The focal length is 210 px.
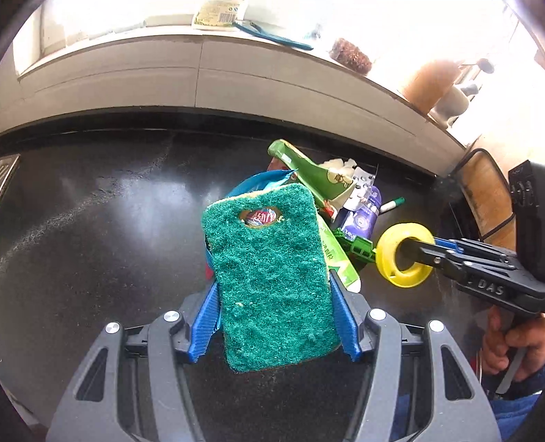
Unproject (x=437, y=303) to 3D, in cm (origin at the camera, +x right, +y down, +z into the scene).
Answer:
(32.6, 16.2, 29.8)

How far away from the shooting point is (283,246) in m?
0.106

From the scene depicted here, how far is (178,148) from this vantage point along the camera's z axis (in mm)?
301

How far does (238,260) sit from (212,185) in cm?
20.2

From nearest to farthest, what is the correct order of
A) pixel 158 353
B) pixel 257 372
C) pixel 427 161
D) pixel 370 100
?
pixel 158 353 → pixel 257 372 → pixel 370 100 → pixel 427 161

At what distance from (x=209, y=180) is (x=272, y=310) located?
23.1 centimetres

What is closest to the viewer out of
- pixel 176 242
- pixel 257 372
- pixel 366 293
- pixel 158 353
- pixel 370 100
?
pixel 158 353

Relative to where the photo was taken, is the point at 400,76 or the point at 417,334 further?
the point at 400,76

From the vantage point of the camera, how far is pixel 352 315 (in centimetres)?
7.8

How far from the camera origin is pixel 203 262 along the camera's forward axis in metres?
0.229

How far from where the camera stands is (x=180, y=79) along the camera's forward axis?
25.4cm

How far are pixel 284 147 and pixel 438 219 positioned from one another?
0.464m

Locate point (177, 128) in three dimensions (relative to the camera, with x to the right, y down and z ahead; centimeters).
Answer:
(-16.7, -16.3, 31.8)

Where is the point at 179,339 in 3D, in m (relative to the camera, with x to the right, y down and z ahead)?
(-0.035, 0.045, 0.066)

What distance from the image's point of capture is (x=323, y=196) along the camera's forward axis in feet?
0.956

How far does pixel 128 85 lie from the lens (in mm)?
234

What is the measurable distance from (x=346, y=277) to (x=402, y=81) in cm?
38.7

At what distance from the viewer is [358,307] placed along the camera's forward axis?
82 mm

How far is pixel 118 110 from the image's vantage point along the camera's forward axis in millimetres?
261

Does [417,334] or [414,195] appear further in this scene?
[414,195]

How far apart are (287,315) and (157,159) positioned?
0.967ft

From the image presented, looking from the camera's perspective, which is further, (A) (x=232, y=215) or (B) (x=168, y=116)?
(B) (x=168, y=116)

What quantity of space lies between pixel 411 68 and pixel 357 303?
0.442m
